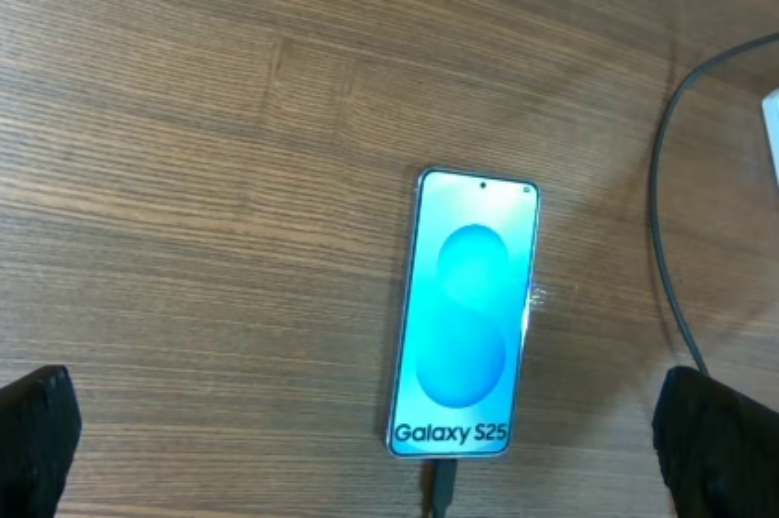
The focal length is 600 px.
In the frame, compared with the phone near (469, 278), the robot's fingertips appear lower.
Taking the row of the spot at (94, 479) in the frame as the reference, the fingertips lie above it.
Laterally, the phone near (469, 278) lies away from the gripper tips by 5.0 cm right.
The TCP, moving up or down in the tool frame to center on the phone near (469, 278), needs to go 10.6 cm down.
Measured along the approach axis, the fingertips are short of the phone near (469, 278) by 18.7 cm.
